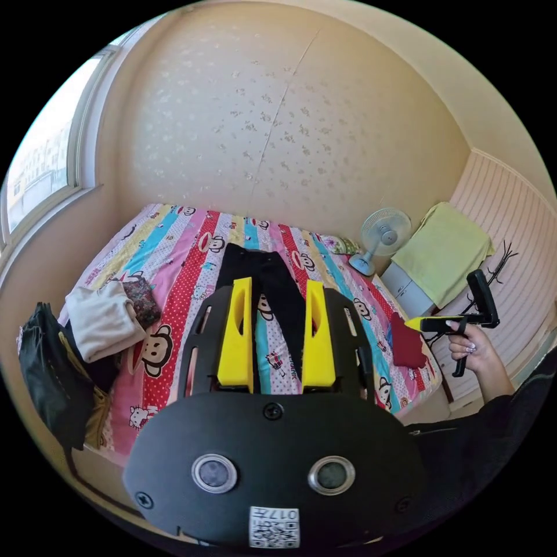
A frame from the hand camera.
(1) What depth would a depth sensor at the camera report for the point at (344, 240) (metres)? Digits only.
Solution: 1.81
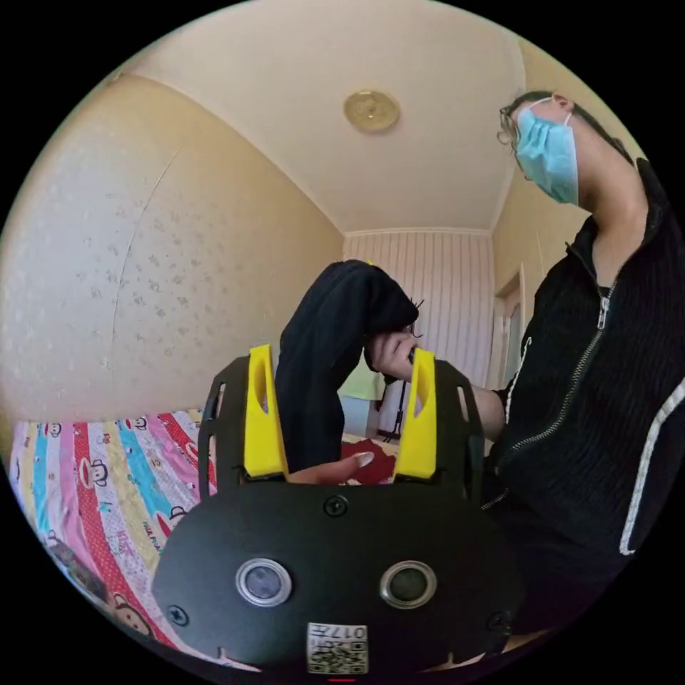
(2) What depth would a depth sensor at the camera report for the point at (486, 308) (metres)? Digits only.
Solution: 2.70
